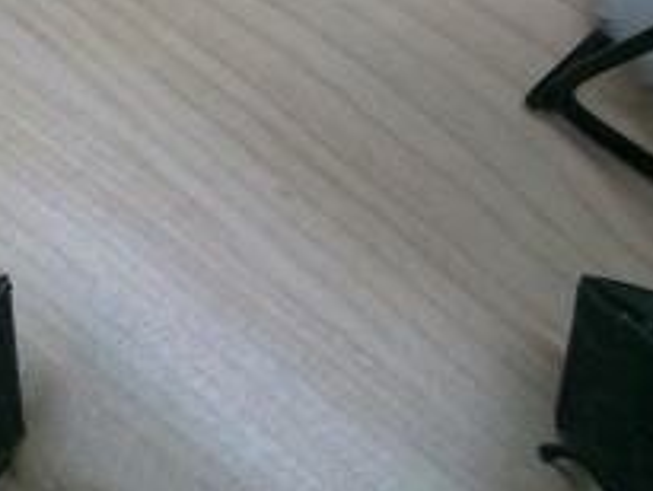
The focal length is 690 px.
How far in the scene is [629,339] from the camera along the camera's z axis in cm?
8.0

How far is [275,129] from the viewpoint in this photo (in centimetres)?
12.6

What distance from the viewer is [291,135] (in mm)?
126

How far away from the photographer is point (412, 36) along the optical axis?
141 mm

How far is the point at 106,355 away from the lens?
0.337 feet

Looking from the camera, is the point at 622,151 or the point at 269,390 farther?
the point at 622,151

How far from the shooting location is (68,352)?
4.01 inches

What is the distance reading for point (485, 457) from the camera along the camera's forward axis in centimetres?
10.3

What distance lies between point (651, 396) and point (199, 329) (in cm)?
6.1

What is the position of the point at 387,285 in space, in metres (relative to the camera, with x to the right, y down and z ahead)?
(0.009, 0.006, 0.114)

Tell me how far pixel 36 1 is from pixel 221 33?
39 millimetres

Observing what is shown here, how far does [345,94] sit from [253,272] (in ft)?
0.135

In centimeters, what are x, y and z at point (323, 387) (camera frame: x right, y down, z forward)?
(-0.1, 2.1, 10.5)

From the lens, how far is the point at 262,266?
0.371 ft

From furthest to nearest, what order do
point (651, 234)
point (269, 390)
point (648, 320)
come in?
point (651, 234), point (269, 390), point (648, 320)

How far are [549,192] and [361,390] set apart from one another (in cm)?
4.9

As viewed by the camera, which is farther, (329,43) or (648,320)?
(329,43)

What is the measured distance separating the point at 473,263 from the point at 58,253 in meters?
0.068

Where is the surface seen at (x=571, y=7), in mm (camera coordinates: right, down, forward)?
(48, -48, 148)

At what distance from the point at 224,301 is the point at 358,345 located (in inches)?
0.87

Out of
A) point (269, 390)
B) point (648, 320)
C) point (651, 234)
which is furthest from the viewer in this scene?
point (651, 234)

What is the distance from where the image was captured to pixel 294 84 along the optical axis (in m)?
0.132

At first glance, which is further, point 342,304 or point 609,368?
point 342,304
